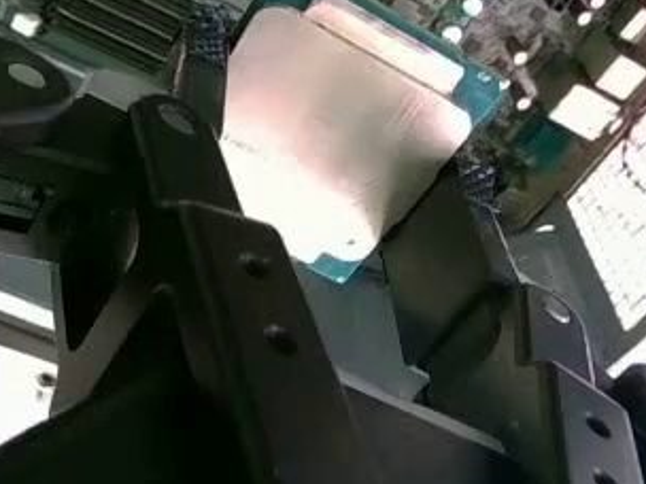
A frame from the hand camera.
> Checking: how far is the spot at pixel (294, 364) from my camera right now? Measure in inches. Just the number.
3.0
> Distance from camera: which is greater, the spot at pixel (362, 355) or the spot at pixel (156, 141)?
spot at pixel (362, 355)
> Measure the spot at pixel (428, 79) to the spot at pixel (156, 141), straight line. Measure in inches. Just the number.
2.2
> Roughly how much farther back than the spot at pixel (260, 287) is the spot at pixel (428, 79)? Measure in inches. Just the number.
2.3
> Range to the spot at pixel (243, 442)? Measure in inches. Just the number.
2.6
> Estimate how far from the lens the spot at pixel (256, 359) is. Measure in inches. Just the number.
2.9
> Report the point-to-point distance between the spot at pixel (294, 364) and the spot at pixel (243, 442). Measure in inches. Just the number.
0.5
